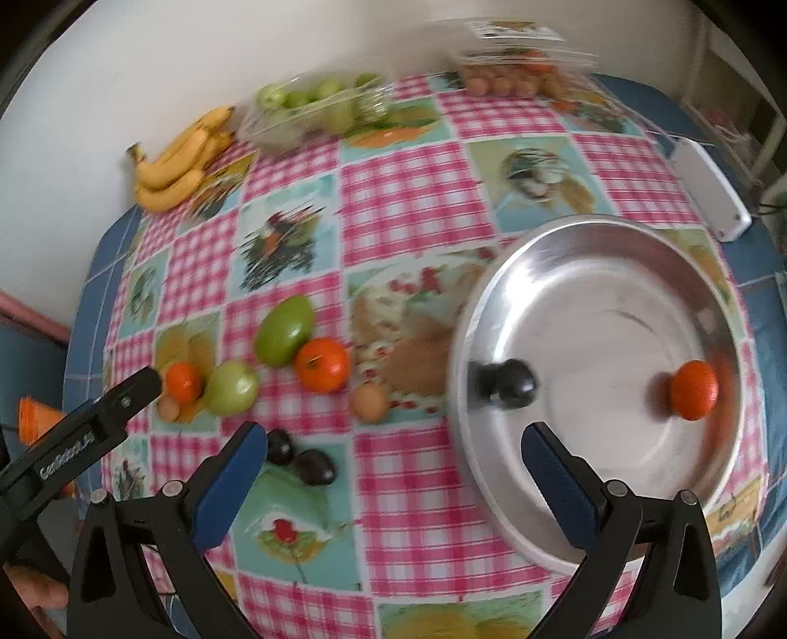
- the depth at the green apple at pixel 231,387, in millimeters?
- 191 mm
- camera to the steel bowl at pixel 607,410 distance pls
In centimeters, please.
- 15.7 cm
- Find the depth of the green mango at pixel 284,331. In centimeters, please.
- 19.4 cm
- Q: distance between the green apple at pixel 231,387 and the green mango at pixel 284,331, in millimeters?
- 57 mm
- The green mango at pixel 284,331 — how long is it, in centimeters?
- 5.6 cm
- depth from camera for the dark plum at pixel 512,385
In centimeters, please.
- 15.9 cm
